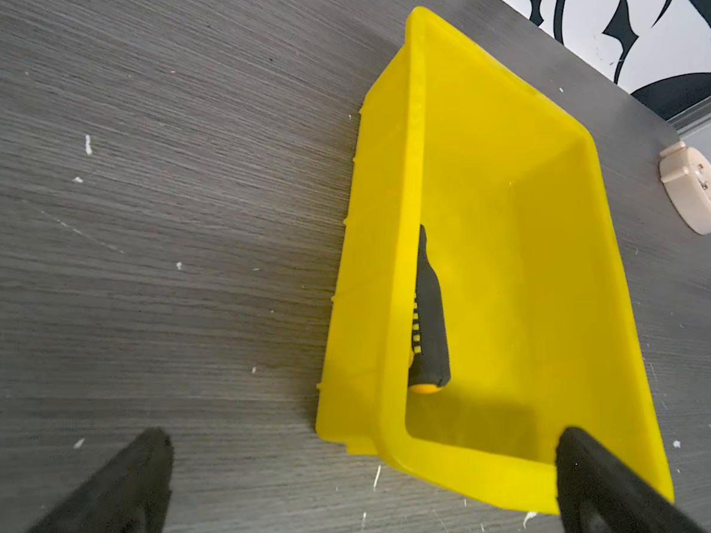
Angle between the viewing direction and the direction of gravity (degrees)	38
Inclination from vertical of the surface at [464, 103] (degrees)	6
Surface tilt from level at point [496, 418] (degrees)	5
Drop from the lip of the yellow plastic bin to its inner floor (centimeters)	7.2
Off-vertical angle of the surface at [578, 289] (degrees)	5
